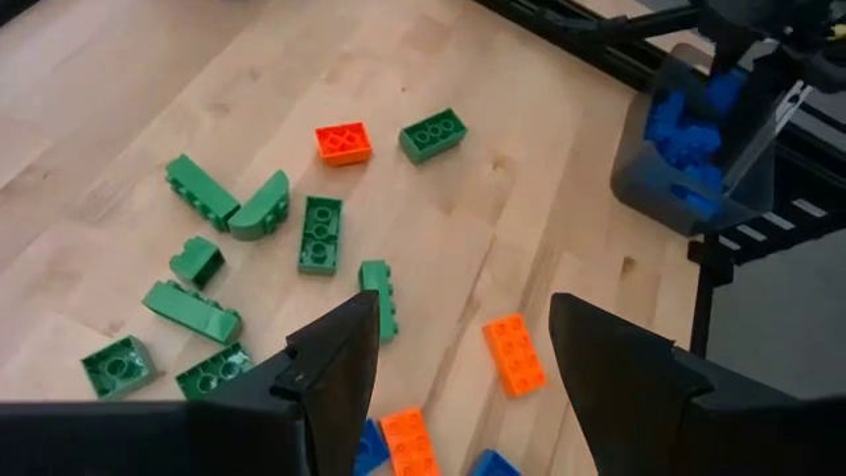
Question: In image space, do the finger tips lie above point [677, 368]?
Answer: yes

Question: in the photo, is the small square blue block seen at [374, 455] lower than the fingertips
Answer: yes

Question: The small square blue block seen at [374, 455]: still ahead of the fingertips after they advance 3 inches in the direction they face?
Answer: yes

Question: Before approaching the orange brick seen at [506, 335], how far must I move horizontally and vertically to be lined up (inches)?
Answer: 2.3 to the right and 5.8 down

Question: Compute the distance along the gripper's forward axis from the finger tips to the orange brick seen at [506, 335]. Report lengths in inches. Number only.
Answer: 8.9

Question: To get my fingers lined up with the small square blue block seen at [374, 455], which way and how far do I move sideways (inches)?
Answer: 1.9 to the left

